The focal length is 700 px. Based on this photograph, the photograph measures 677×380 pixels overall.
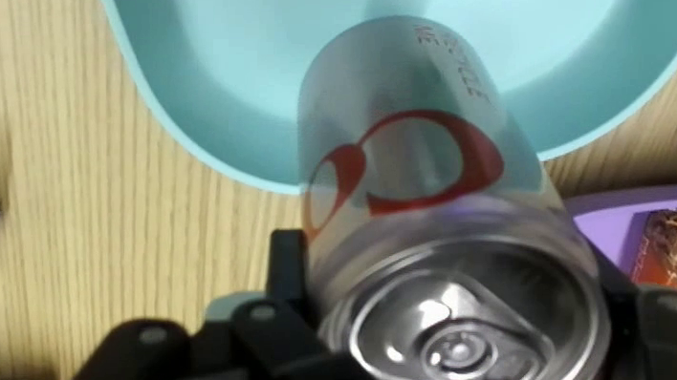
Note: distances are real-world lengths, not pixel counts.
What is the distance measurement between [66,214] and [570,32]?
20.4 cm

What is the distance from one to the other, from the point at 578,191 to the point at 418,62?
0.142 m

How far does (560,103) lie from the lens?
0.865ft

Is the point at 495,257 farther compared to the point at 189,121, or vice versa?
the point at 189,121

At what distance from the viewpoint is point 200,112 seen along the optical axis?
24.6cm

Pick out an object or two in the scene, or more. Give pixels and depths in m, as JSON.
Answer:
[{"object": "silver can", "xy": [405, 142], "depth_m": 0.151}]

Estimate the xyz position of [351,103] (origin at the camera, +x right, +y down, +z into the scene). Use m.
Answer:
(0.003, -0.021, 0.171)

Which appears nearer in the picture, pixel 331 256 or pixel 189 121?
pixel 331 256

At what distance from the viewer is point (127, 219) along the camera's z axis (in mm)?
282

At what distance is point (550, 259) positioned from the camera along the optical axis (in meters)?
0.128

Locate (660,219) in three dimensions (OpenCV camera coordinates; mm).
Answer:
(129, 12, 291)

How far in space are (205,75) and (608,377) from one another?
16.9 centimetres

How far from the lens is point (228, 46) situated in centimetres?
24.8

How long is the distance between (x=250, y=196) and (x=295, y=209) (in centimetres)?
2.0

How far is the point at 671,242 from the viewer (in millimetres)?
289

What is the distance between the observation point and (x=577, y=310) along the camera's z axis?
0.132 meters

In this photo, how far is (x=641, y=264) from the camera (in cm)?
30.3

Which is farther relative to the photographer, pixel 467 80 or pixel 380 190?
pixel 467 80
